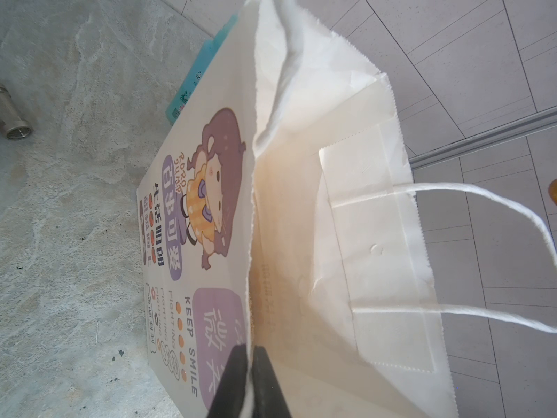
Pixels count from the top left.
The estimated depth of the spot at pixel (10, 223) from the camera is 0.199 m.
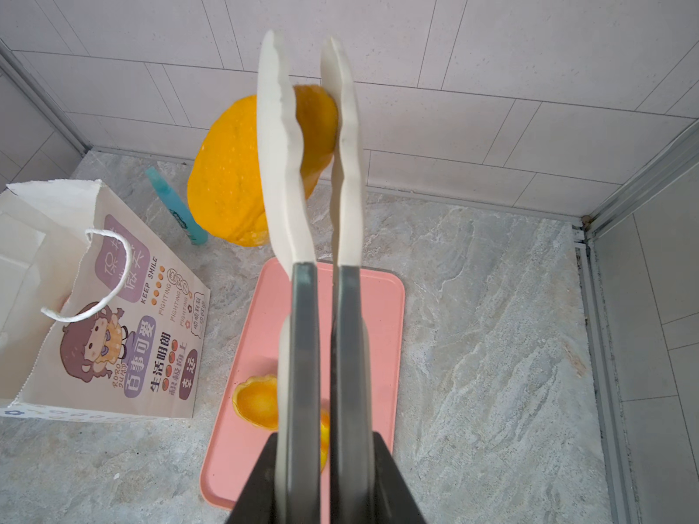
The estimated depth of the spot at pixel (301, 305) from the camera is 0.080 m.
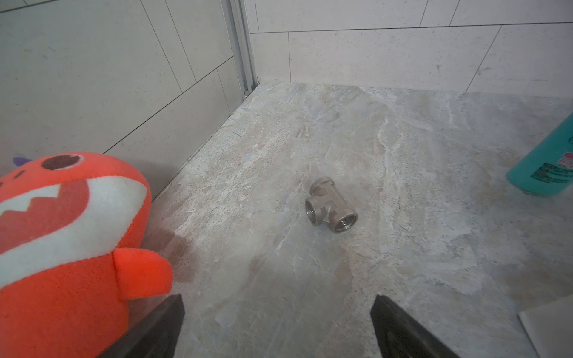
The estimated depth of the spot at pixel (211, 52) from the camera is 0.334 m.
